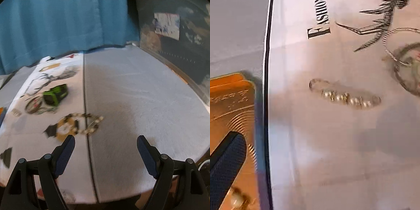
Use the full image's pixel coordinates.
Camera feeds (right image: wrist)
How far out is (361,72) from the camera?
221mm

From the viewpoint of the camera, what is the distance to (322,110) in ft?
0.705

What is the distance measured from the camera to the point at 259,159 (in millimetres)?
199

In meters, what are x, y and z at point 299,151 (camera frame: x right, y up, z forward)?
(-0.014, -0.043, 0.203)

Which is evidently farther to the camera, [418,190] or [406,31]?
[406,31]

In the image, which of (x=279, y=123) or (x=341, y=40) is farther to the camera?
(x=341, y=40)

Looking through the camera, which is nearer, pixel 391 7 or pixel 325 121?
pixel 325 121

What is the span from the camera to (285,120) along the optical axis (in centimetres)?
22.0

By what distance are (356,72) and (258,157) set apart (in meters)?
0.127

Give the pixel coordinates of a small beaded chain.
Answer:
(345, 97)

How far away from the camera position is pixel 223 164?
3.62 inches

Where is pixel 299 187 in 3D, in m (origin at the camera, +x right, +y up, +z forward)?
(-0.015, -0.074, 0.190)

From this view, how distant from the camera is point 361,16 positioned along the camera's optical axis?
252 millimetres

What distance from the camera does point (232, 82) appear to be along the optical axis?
0.242 m

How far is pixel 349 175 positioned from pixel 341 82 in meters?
0.092

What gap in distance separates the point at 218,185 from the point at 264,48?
20.7cm

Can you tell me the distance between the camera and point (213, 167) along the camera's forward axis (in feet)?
0.279

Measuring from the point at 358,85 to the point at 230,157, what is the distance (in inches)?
5.93
